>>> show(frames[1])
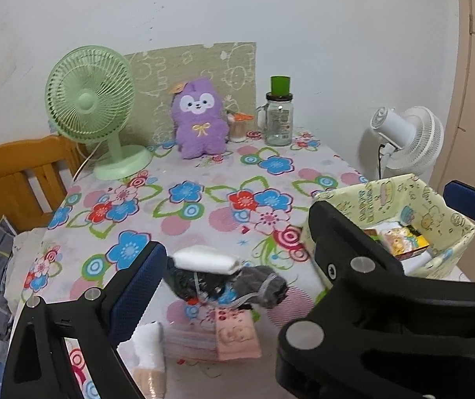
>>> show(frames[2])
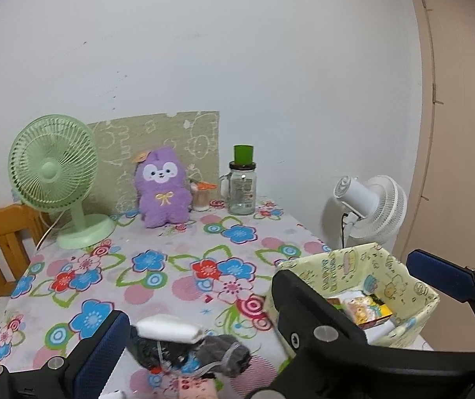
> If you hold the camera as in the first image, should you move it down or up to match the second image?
Up.
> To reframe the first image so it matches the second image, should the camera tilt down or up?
Up.
